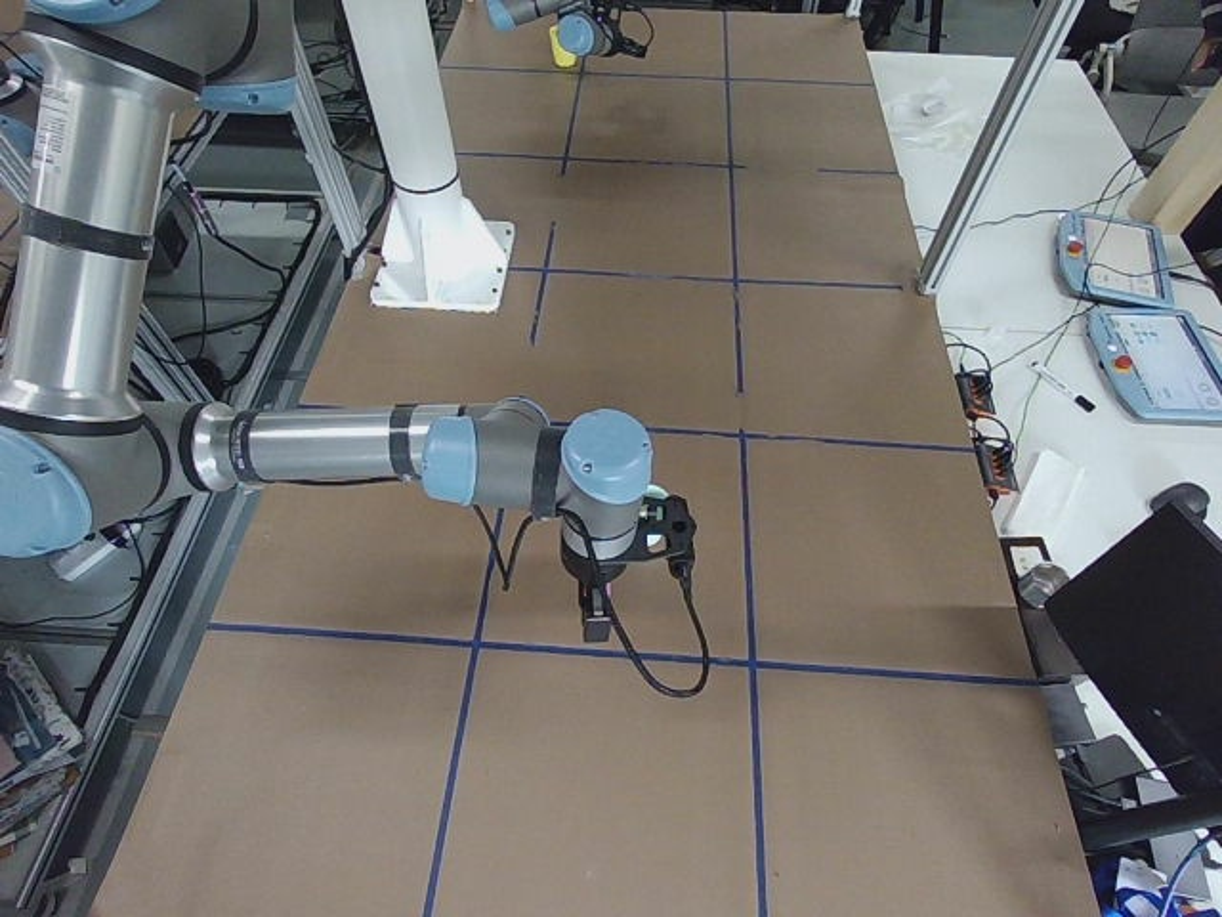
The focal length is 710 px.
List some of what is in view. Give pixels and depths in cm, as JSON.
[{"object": "stack of books", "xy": [41, 742], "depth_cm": 152.3}, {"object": "clear plastic bag", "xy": [932, 119], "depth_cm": 194.9}, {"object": "aluminium frame post", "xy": [1049, 35], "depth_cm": 101.8}, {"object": "black monitor", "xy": [1148, 616], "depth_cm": 82.1}]
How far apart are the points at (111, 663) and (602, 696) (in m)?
1.431
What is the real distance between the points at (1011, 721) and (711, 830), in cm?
43.9
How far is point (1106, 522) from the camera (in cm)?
125.4
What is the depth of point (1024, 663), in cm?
100.9
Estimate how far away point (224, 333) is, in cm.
235.6
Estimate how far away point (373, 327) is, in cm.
138.8
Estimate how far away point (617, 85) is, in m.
1.909
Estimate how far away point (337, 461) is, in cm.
71.9
